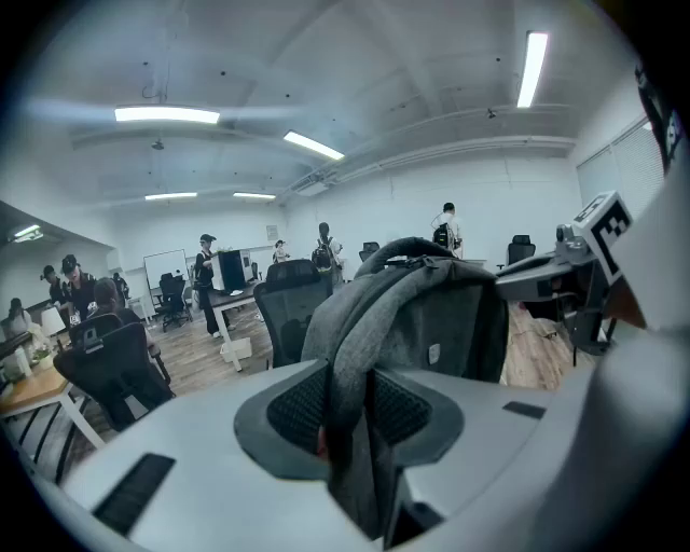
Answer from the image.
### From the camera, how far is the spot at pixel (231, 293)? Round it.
154 centimeters or so.

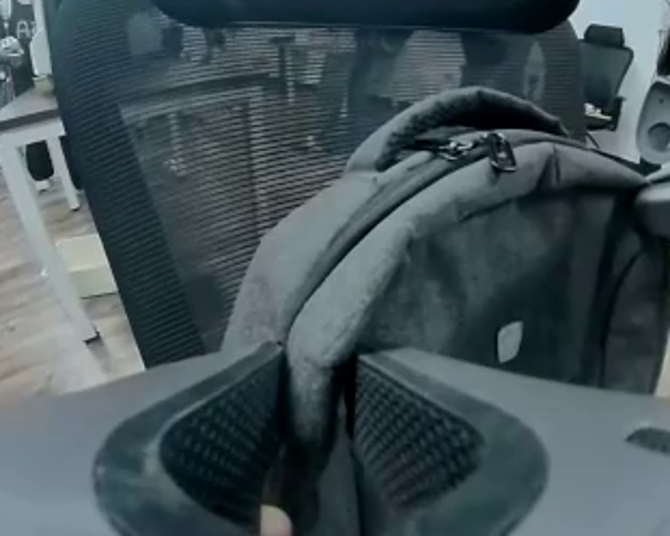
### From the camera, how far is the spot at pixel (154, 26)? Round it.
16 centimeters or so.

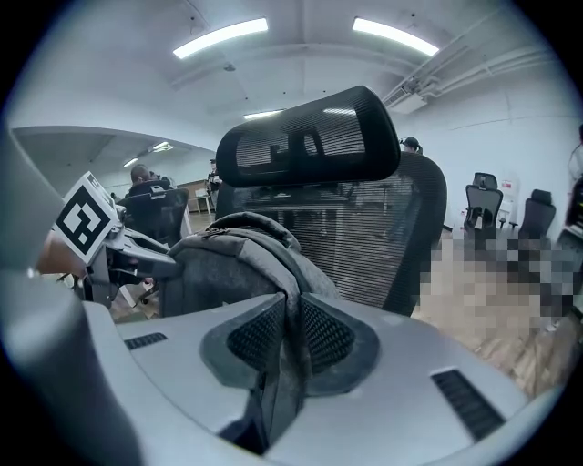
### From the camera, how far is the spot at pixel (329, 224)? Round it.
24 centimeters or so.

